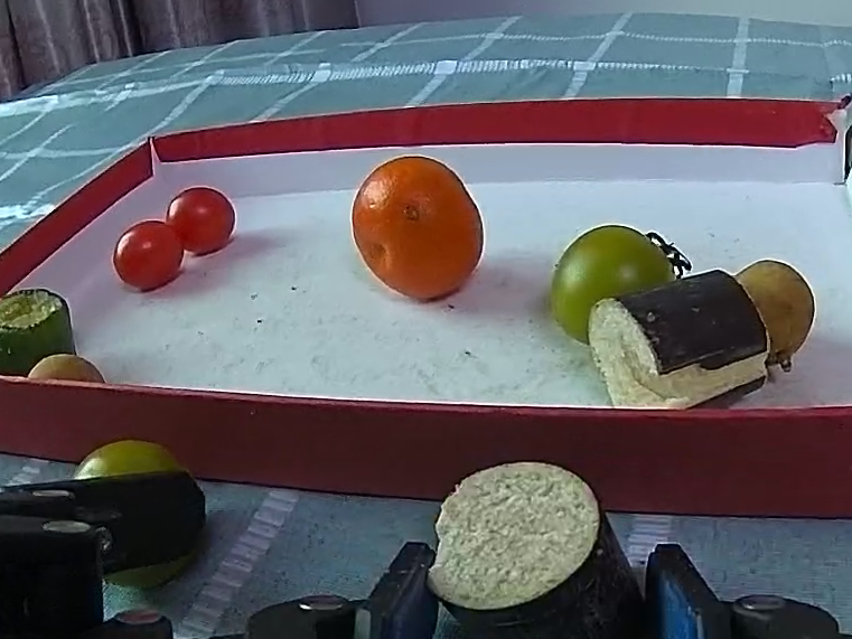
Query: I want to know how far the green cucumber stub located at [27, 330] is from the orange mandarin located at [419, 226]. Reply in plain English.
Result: The segment joining the green cucumber stub and the orange mandarin has a length of 13.0 cm.
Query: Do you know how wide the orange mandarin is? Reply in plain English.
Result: Measured across, the orange mandarin comes to 3.9 cm.
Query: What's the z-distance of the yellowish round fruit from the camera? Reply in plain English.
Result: The yellowish round fruit is at a depth of 21.3 cm.
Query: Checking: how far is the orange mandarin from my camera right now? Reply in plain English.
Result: The camera sees the orange mandarin at a depth of 24.9 cm.
